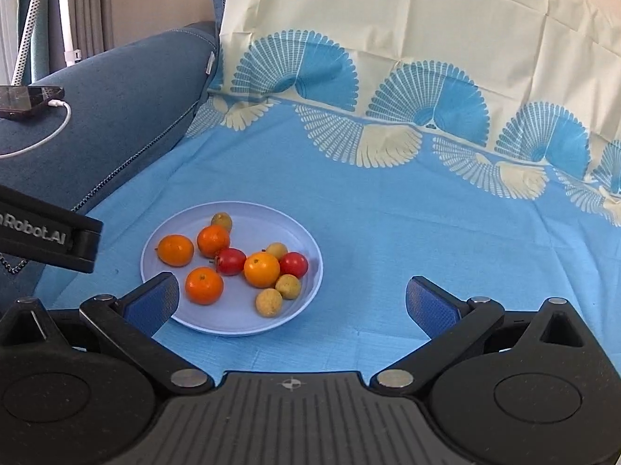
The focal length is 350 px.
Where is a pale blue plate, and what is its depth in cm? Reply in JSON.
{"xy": [258, 226], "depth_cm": 42.7}
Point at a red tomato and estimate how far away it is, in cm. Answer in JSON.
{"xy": [295, 264], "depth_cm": 36.2}
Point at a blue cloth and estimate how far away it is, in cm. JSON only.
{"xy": [383, 226], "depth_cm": 46.7}
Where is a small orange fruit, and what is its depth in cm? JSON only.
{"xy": [175, 249], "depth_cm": 35.6}
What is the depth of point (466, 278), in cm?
39.4
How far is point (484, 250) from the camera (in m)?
0.438
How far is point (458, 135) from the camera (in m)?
0.666
